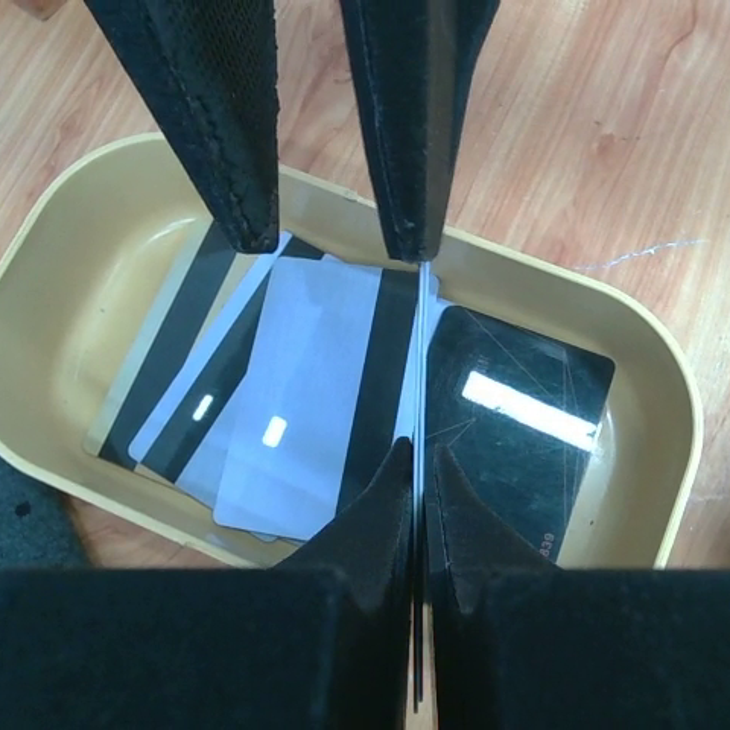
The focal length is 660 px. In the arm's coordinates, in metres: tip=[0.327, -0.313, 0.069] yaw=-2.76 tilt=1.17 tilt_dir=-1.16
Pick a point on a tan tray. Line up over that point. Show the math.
Tan tray: at (66, 297)
Going straight down, the gripper lands at: (438, 484)
Error right in the picture ~ -0.118 m
Error up in the picture ~ 0.055 m
Picture right, in the arm's axes = (cos(yaw), sin(yaw)) = (cos(-2.76), sin(-2.76)) = (-0.928, -0.372)
Picture up, in the arm's axes = (-sin(yaw), cos(yaw)) = (0.372, -0.928)
Move = error right * picture right + error up * picture up = -0.118 * (-0.928, -0.372) + 0.055 * (0.372, -0.928) = (0.130, -0.007) m
New position = tip + move = (0.327, -0.313) + (0.130, -0.007) = (0.457, -0.320) m
Length of the move = sqrt(0.130**2 + (-0.007)**2) = 0.130 m
Already lined up (within 0.02 m)? 0.130 >= 0.02, so no
